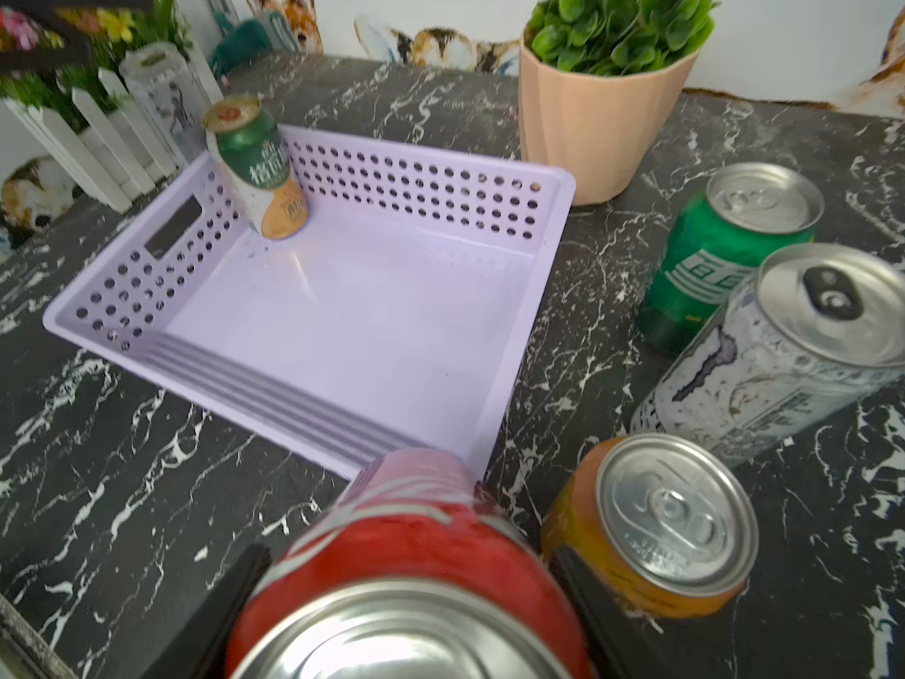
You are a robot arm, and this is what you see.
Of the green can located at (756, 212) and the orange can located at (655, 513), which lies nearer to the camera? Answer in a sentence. The orange can is nearer.
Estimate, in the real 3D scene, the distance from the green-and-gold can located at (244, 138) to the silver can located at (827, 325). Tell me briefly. Around 15 in.
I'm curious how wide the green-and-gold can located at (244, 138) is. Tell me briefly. About 2 in, judging by the image.
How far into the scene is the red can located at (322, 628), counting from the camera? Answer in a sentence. That's 2 in.
